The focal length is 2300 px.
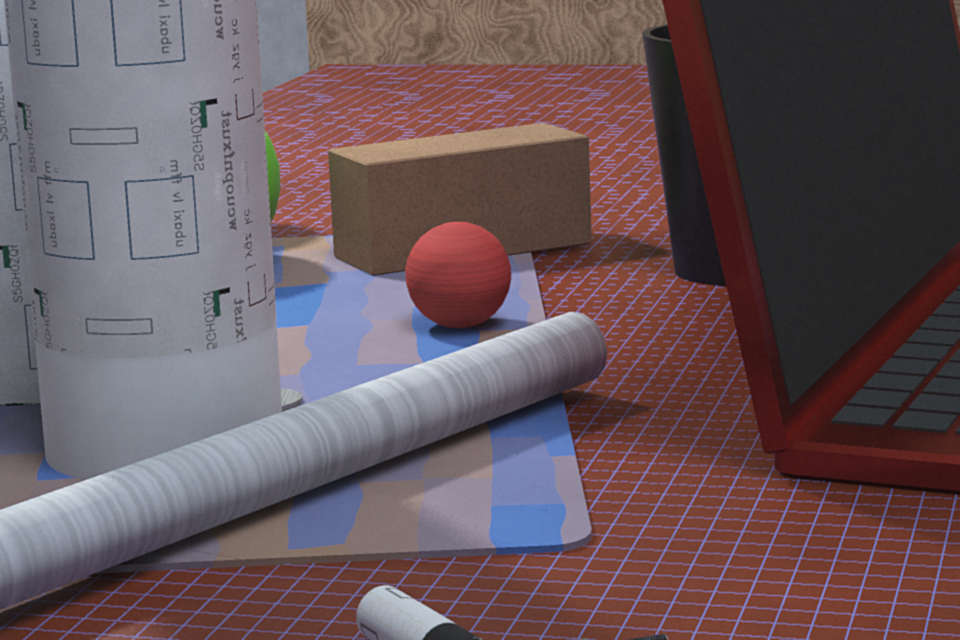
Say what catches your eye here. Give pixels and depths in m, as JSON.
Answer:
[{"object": "box", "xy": [460, 184], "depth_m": 0.963}]

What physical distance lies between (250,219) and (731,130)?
0.487ft

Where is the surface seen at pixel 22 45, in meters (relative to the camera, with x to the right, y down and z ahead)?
(-0.136, -0.081, 0.682)

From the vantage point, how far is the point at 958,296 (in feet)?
2.759

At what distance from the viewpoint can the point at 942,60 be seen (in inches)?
35.78

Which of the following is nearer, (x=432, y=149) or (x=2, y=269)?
(x=2, y=269)

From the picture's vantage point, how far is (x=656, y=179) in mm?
1139

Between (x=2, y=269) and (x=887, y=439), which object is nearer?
(x=887, y=439)

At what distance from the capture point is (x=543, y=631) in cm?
58.2

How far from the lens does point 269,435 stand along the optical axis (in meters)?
0.665

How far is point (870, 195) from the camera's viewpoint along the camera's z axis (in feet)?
2.611

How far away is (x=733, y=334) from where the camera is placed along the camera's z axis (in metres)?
0.851

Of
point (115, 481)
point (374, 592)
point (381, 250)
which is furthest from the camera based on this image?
point (381, 250)

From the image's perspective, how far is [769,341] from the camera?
684 millimetres

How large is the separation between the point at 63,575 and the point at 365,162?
36.8 centimetres

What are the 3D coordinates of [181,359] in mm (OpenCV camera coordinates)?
(-90, 12, 695)

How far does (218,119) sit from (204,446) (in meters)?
0.101

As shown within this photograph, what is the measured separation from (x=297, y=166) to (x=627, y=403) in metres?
0.475
